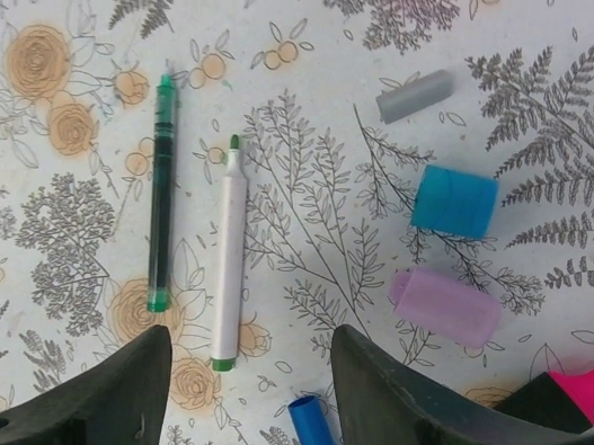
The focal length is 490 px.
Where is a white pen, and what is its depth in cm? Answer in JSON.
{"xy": [232, 202], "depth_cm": 22.9}
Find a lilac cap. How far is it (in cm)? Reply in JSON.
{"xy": [442, 304], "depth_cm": 20.2}
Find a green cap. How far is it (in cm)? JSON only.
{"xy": [222, 365], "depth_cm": 23.2}
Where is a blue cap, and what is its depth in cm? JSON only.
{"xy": [309, 421], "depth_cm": 22.2}
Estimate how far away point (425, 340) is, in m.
0.221
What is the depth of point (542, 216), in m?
0.208
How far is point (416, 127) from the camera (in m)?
0.218
